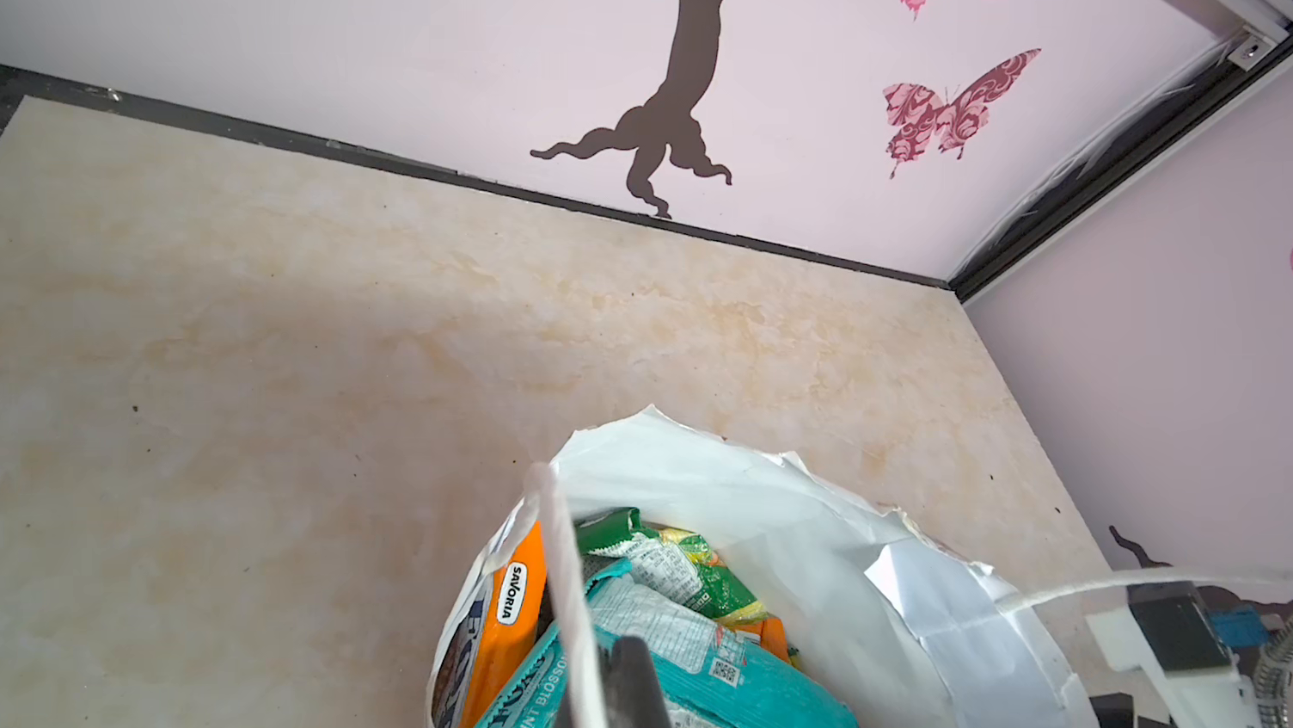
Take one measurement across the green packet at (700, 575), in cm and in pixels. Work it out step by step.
Real span: about 11.1 cm
Edge pixels: (591, 518), (766, 610)
Span in the image = sqrt((766 - 591)^2 + (610 - 518)^2) = 198 px
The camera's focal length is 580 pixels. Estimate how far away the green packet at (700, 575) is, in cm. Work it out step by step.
Depth = focal length * real span / span in the image = 580 * 11.1 / 198 = 32.5 cm
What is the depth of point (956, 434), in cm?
70.4
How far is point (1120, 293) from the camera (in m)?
0.754
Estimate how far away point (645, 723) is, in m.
0.073
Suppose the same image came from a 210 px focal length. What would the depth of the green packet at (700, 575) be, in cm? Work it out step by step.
Depth = focal length * real span / span in the image = 210 * 11.1 / 198 = 11.8 cm
